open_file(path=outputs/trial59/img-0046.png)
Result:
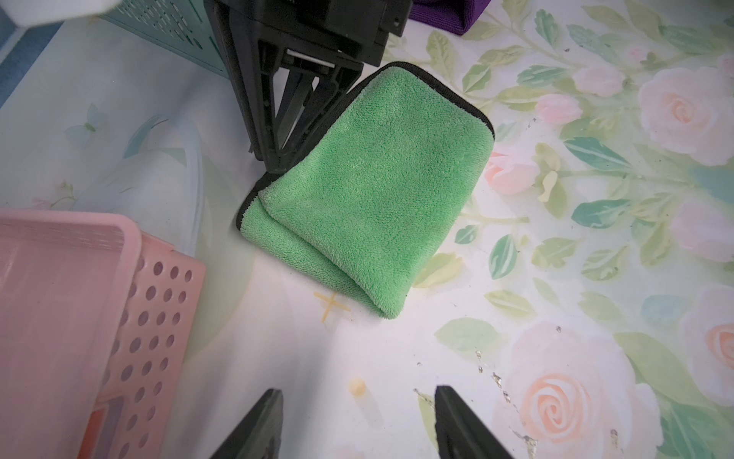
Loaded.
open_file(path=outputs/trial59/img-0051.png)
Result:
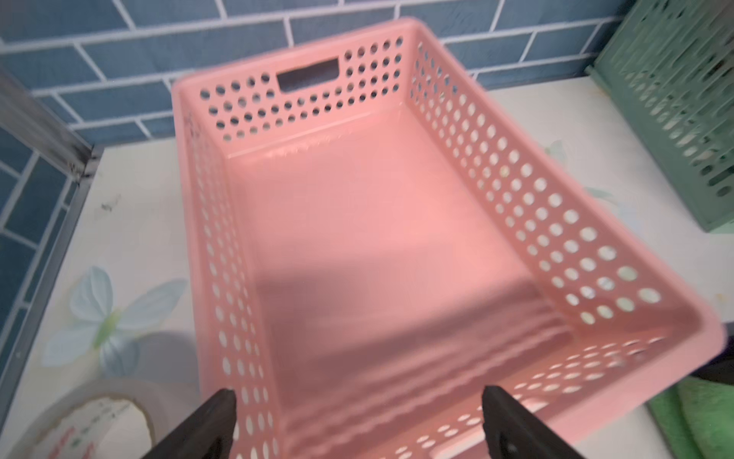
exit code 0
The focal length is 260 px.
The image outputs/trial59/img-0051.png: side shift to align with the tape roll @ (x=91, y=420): 18.2 cm to the left
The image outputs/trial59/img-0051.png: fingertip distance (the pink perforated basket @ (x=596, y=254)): 17.3 cm
